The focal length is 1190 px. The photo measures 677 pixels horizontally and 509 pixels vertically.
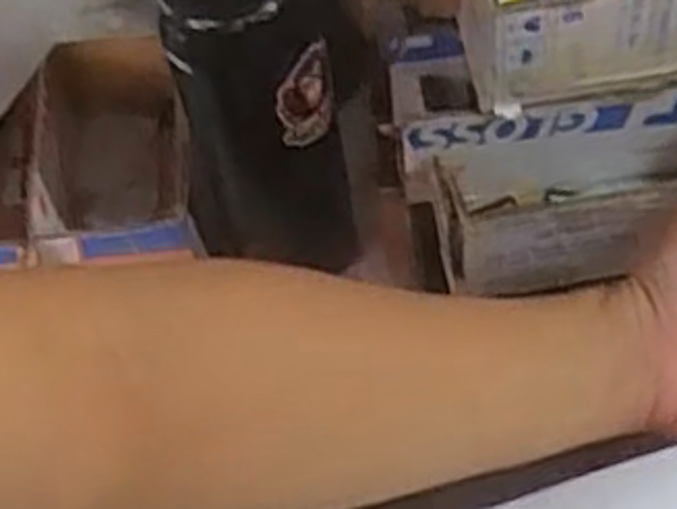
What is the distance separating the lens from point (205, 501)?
0.403 m

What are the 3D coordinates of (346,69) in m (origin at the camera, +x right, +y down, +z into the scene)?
(0.006, -0.134, 0.858)

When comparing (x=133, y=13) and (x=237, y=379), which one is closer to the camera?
(x=237, y=379)

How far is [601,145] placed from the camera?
0.616 m

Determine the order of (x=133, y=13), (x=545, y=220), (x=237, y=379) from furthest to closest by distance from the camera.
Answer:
(x=133, y=13) > (x=545, y=220) > (x=237, y=379)

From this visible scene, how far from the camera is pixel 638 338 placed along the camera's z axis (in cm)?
48.9

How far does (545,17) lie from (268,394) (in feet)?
0.733

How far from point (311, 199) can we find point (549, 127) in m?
0.216

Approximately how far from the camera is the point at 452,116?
0.586 meters

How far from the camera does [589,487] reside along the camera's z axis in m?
0.490

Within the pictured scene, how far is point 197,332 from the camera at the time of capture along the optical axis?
1.307 ft

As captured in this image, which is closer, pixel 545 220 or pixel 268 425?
pixel 268 425

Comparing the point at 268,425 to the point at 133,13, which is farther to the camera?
the point at 133,13

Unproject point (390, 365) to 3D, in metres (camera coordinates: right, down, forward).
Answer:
(0.019, 0.040, 0.436)

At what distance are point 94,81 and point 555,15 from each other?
403mm

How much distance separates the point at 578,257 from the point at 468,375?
16.4cm

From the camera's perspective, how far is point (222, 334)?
40.3 cm

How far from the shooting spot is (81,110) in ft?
2.778

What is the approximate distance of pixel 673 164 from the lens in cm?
62.4

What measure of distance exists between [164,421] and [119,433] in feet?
0.049

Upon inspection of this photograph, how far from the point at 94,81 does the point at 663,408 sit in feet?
1.609

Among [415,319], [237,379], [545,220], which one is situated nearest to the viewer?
[237,379]

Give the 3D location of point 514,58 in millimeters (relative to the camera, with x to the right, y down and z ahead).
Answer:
(82, -91, 547)
